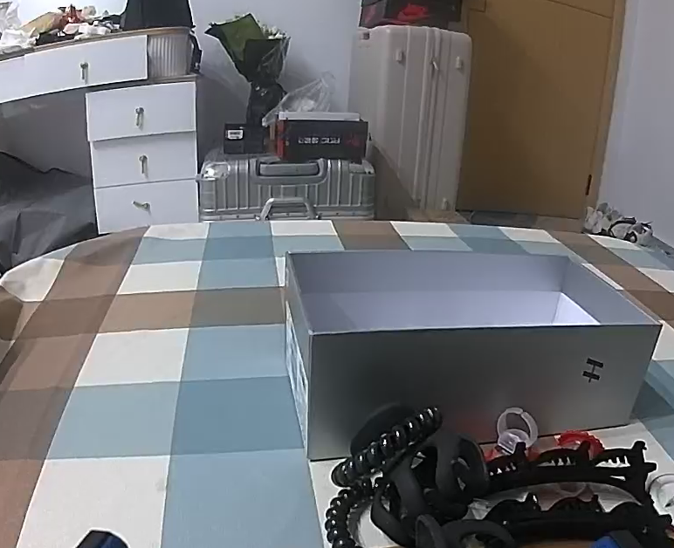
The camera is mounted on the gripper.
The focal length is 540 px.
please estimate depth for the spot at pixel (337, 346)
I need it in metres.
approx. 0.209 metres
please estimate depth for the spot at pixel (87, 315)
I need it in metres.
approx. 0.355 metres
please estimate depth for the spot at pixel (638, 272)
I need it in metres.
approx. 0.514 metres
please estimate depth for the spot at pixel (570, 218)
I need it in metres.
approx. 2.331 metres
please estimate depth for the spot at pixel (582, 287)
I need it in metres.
approx. 0.303 metres
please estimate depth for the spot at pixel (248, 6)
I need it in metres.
approx. 1.790 metres
